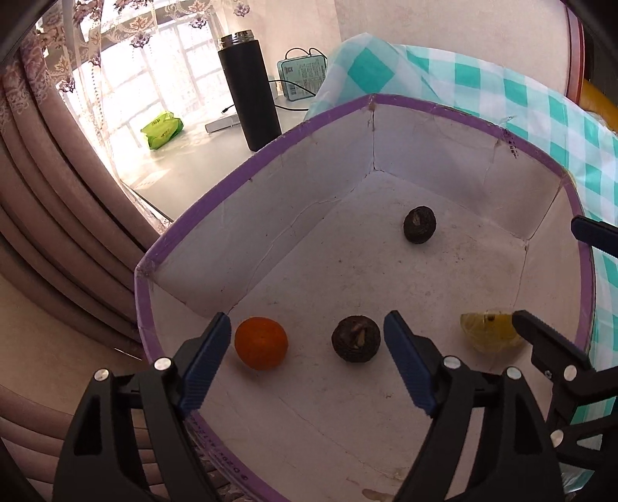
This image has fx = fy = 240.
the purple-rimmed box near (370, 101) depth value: 0.226m
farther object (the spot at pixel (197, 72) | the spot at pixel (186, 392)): the spot at pixel (197, 72)
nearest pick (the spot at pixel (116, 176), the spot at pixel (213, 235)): the spot at pixel (213, 235)
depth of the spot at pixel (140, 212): 0.491m
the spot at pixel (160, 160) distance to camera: 0.487m
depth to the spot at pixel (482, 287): 0.190m
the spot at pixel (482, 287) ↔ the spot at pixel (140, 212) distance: 0.688m
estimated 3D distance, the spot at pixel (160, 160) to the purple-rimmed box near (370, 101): 0.521m
